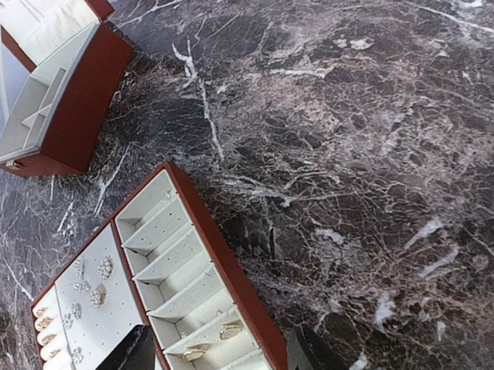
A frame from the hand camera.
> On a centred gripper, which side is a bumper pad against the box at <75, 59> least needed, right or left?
right
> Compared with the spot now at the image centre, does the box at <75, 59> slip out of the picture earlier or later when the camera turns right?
earlier
